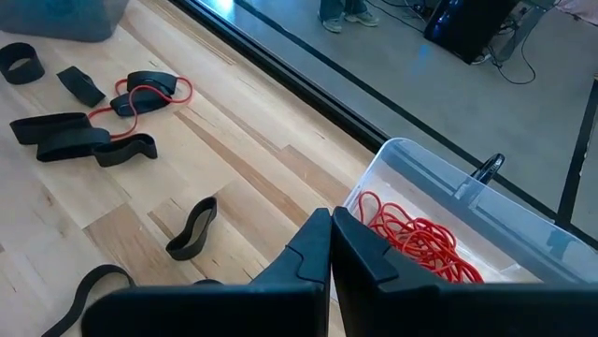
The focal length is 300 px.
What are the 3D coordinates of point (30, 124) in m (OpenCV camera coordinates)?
(-0.247, -0.039, 0.270)

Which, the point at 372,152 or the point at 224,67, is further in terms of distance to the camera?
the point at 224,67

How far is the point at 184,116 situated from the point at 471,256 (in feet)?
1.119

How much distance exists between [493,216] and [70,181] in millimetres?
389

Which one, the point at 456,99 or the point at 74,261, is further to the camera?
the point at 456,99

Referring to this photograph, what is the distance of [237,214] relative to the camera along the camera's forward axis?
28.3 centimetres

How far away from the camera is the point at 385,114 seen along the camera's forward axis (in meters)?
1.794

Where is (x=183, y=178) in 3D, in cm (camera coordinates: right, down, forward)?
(-11.7, 0.9, 29.2)

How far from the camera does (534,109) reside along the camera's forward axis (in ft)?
7.214

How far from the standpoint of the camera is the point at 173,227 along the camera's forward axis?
0.861 feet

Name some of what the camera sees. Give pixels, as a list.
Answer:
- short black band (192,227)
- clear basket (467,225)

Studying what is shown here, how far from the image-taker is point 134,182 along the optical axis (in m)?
0.279

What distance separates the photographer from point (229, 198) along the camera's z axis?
290mm

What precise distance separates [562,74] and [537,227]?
3.274 metres

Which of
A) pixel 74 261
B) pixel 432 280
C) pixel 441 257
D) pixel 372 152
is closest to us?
pixel 432 280

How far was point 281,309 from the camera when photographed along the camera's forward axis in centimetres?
3.5

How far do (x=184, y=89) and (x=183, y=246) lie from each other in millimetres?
206

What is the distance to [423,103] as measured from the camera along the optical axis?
6.391 ft
